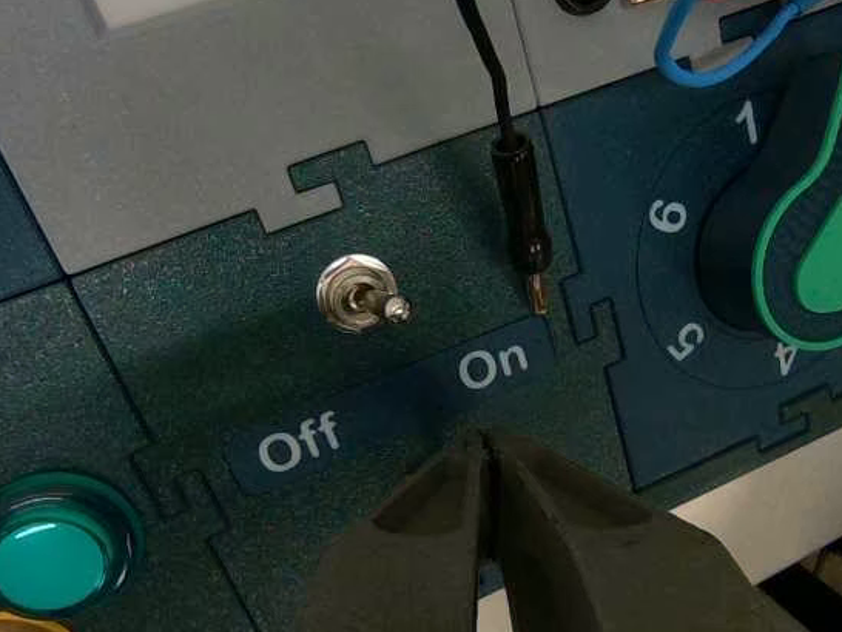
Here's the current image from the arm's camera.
The physical width of the matching top toggle at pixel column 361, row 295 comes out to 1.7 centimetres.
Measured in 3D, the distance from the green-edged knob at pixel column 825, row 213 to the black plug lead at pixel column 526, row 228 is 6.8 centimetres.
